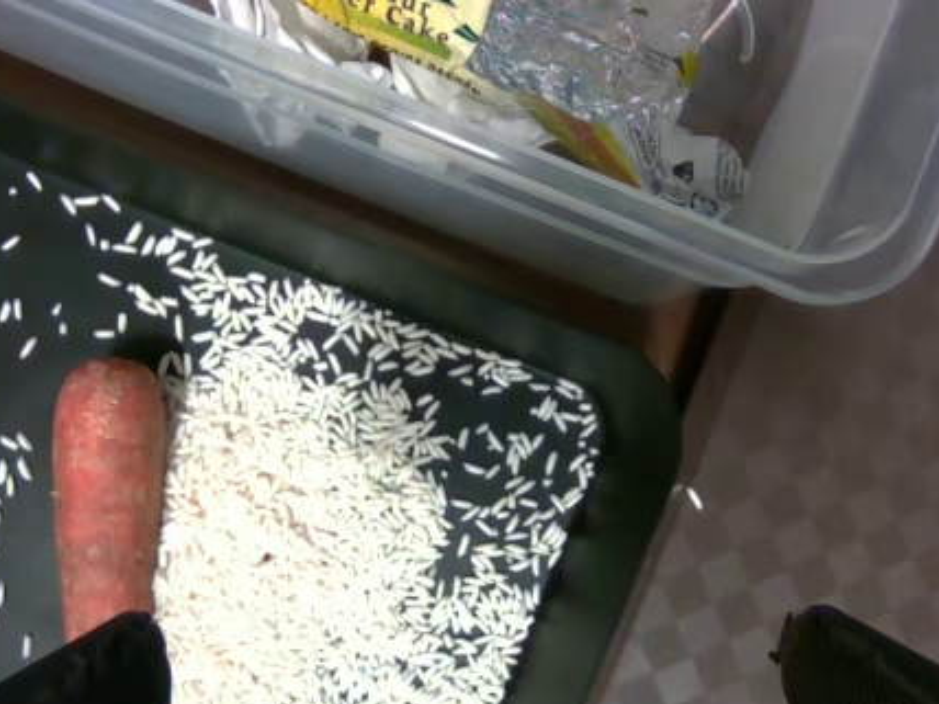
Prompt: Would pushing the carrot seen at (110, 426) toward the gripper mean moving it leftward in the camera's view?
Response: no

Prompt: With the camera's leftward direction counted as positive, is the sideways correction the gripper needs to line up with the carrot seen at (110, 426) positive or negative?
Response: positive

